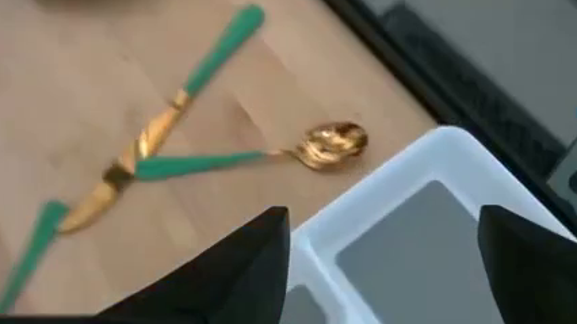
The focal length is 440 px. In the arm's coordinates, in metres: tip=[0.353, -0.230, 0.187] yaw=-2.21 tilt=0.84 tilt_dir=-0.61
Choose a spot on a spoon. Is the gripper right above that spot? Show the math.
Spoon: pixel (332, 144)
Spot straight below the gripper: (367, 315)
Gap right in the picture ≈ -0.023 m
Gap up in the picture ≈ 0.117 m
Picture right, in the arm's axes = (cos(yaw), sin(yaw)) = (cos(-2.21), sin(-2.21)) = (-0.597, -0.803)
Picture up, in the arm's axes = (-sin(yaw), cos(yaw)) = (0.803, -0.597)
Move = gap right × picture right + gap up × picture up = -0.023 × (-0.597, -0.803) + 0.117 × (0.803, -0.597) = (0.108, -0.051) m
New position = tip + move = (0.353, -0.230) + (0.108, -0.051) = (0.461, -0.281) m
Distance to move = √(0.108² + (-0.051)²) = 0.119 m
Lined up (within 0.02 m)? 0.119 ≥ 0.02, so no
